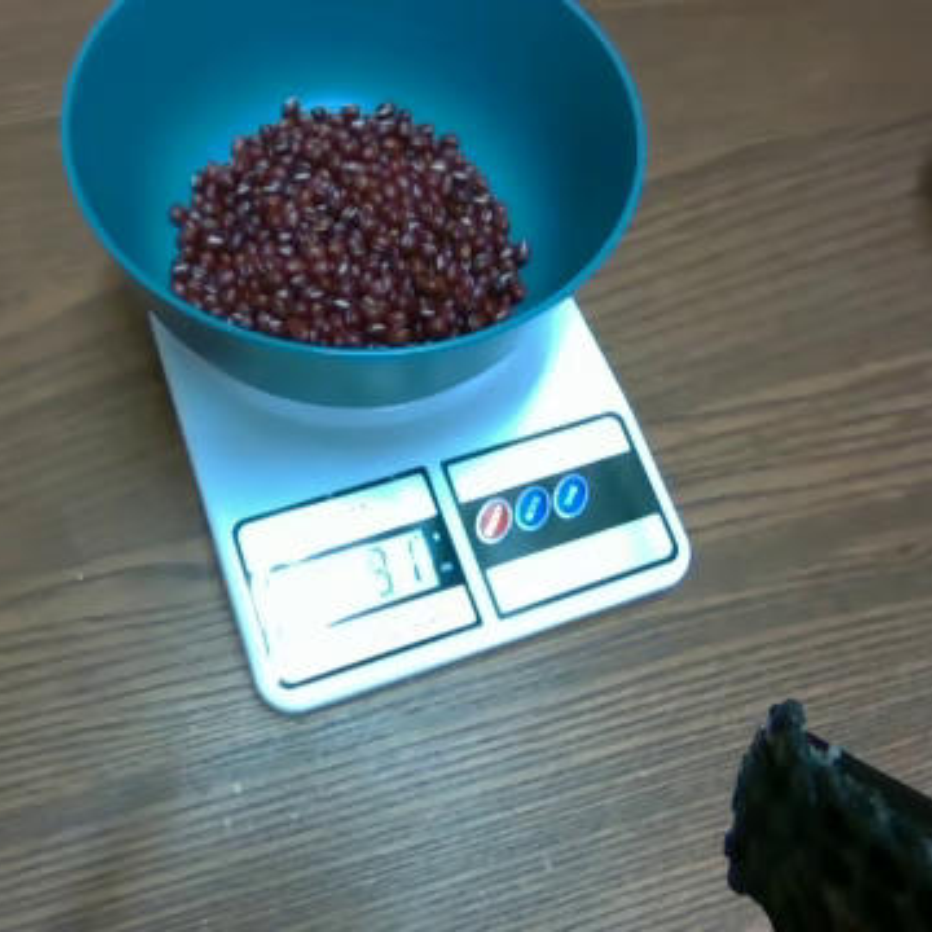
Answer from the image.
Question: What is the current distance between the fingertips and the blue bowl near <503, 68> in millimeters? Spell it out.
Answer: two hundred sixty-six millimetres

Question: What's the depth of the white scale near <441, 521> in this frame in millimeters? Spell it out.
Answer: two hundred seventy-nine millimetres

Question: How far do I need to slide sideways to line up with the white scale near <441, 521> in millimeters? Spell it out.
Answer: right: twenty-nine millimetres

